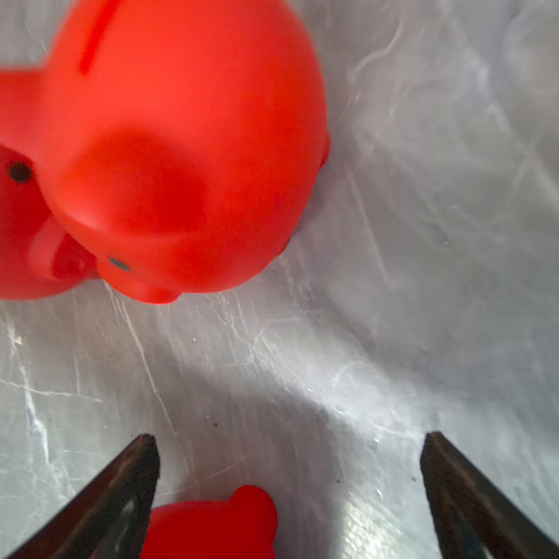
**Question:** To get my fingers lined up with the glossy red plastic piggy bank located at (195,530), which way and how far do I move sideways? Measure in millimetres.
**Answer:** 39 mm to the left.

**Question:** what's the forward distance to the glossy red plastic piggy bank located at (195,530) from the fingertips along the gripper's pointing direction
Measure in millimetres.
**Answer:** 7 mm.

